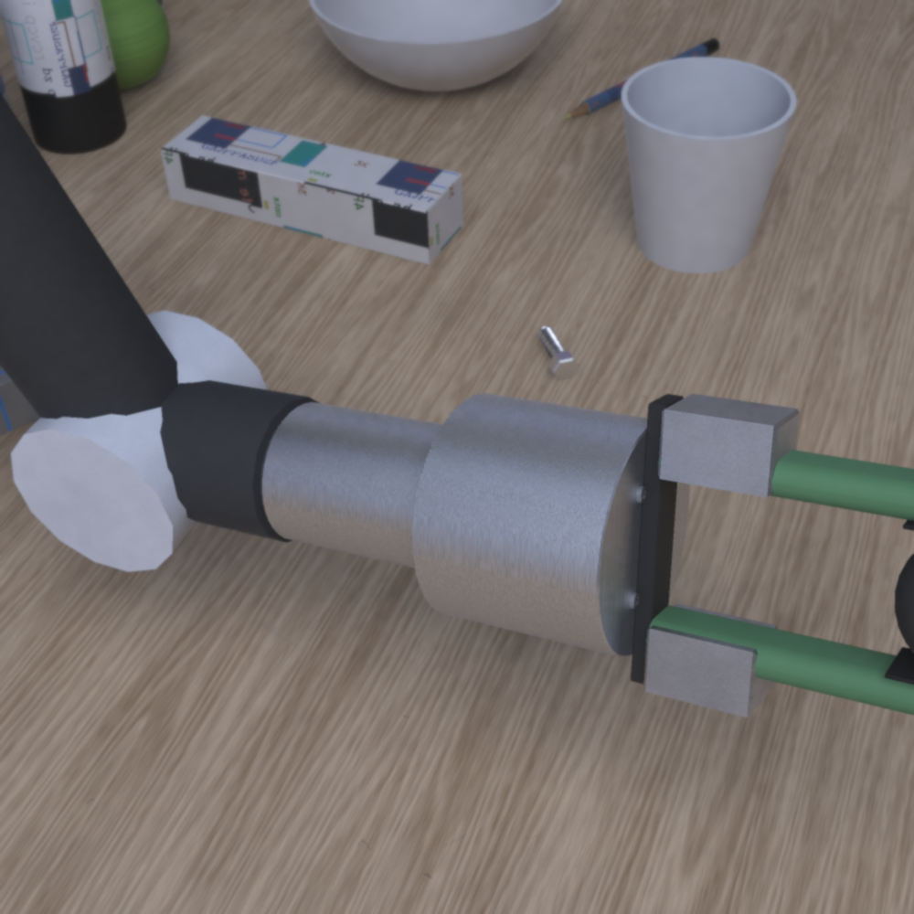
Of the bolt seen at (x=557, y=355) and the bowl seen at (x=434, y=26), the shallower in depth is the bolt.
Of the box seen at (x=315, y=188) and point (x=422, y=588), the one in front from the camera's view is point (x=422, y=588).
The depth of the cup seen at (x=703, y=175) is 69.7 cm.
Out of point (x=555, y=367) and point (x=781, y=481), closest to the camera is point (x=781, y=481).
The depth of point (x=678, y=235) is 73.2 cm.
The vector from point (x=781, y=481) to the bolt seen at (x=557, y=355) has a length of 30.6 cm.
Point (x=126, y=259) is at a depth of 77.8 cm.
Point (x=299, y=335) has a depth from the camera of 71.9 cm.
